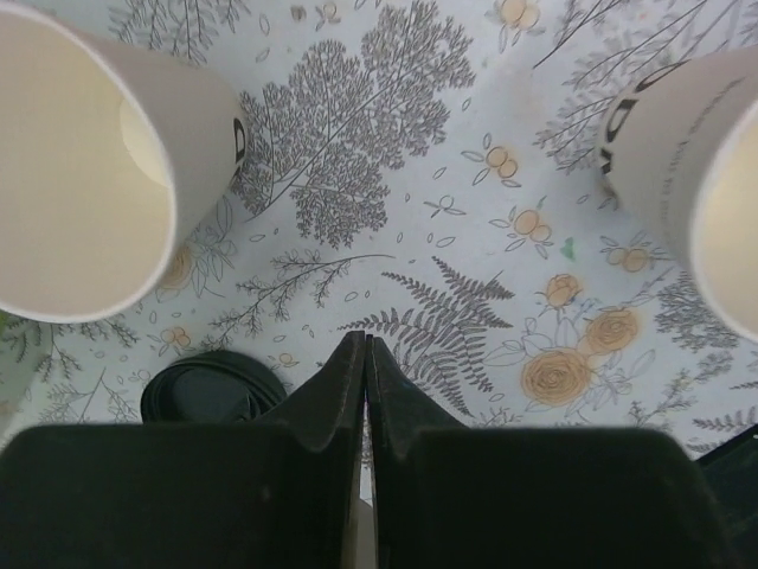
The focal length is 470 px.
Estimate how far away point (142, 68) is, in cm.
12.9
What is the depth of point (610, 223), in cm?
23.0
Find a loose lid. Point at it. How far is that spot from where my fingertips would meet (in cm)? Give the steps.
Where the fingertips would meet: pixel (365, 345), depth ~ 14.9 cm
Loose lid: pixel (214, 384), depth ~ 27.6 cm
Forward = object depth - fingertip depth = 27.6 - 14.9 = 12.7 cm
Right of the fingertips ~ -9.1 cm
Down from the fingertips ~ 3.9 cm
Straight-line distance = sqrt(forward**2 + right**2 + down**2) = sqrt(12.7**2 + (-9.1)**2 + 3.9**2) = 16.1 cm
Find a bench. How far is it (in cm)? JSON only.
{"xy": [391, 237], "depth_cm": 24.1}
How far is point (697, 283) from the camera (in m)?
0.12
